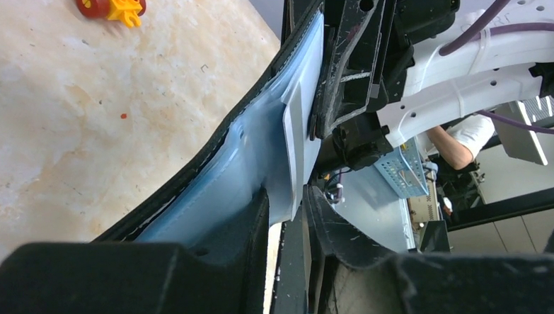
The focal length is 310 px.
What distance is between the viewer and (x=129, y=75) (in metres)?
0.31

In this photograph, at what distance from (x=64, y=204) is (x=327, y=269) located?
220 millimetres

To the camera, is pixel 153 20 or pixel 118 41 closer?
pixel 118 41

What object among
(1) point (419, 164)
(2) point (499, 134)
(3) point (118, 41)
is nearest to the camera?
(3) point (118, 41)

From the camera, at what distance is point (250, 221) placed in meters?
0.10

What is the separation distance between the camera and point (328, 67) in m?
0.15

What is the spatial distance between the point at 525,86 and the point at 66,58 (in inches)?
19.38

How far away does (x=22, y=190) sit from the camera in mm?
209

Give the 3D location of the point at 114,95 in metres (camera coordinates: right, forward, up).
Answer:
(-0.151, 0.290, 0.058)

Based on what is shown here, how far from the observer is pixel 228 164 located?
9.2 centimetres

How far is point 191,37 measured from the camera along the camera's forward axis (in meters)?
0.41

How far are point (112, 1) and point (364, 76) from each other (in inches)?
9.89

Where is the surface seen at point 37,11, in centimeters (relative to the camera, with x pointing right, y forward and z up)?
(-19.9, 25.9, 12.1)

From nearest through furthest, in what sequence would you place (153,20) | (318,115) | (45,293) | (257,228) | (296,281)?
(45,293) → (257,228) → (318,115) → (153,20) → (296,281)

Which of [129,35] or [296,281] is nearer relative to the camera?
[129,35]

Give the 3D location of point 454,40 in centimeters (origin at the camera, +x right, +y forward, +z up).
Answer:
(17.9, 29.7, 11.8)

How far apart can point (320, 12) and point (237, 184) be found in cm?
8.4

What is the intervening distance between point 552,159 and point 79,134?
5.66 meters

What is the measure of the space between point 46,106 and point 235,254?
24.3cm

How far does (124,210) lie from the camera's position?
258 millimetres

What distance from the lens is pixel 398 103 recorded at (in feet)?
1.40

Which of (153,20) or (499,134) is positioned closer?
(153,20)

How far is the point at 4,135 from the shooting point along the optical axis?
0.21 meters
